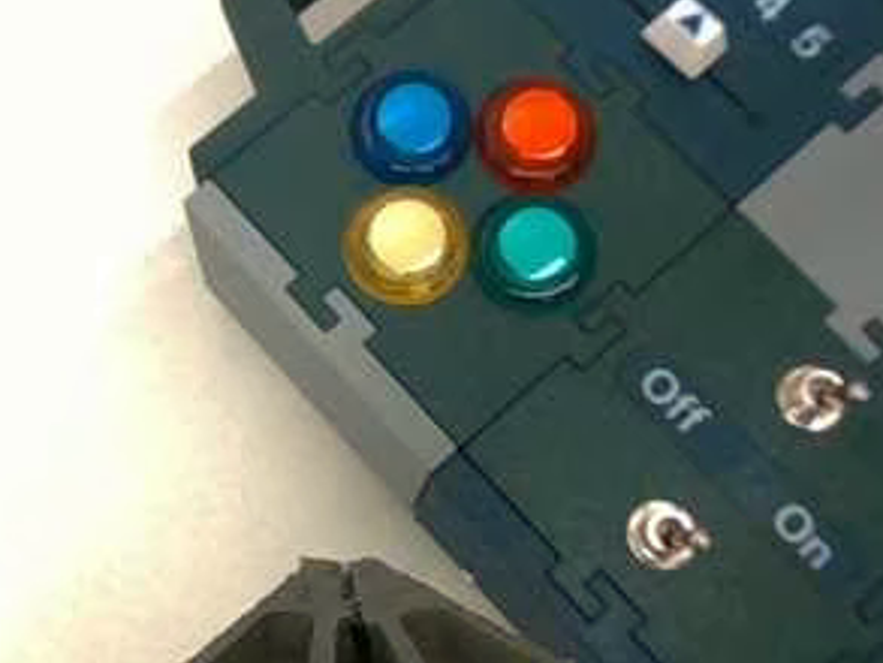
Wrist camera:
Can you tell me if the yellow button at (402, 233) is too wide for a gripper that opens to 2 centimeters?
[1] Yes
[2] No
[1]

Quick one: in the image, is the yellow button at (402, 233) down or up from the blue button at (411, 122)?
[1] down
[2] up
[1]

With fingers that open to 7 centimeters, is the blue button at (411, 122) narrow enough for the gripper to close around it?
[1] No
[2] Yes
[2]

